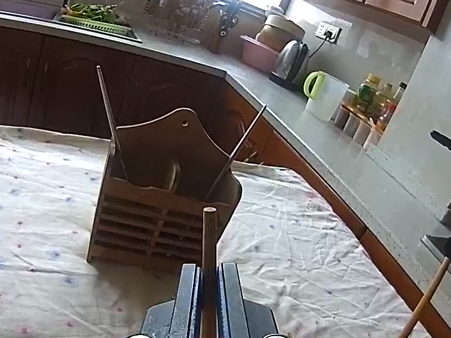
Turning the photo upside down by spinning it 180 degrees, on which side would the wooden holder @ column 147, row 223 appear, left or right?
Right.
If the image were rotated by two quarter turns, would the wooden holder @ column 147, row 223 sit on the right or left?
Right.
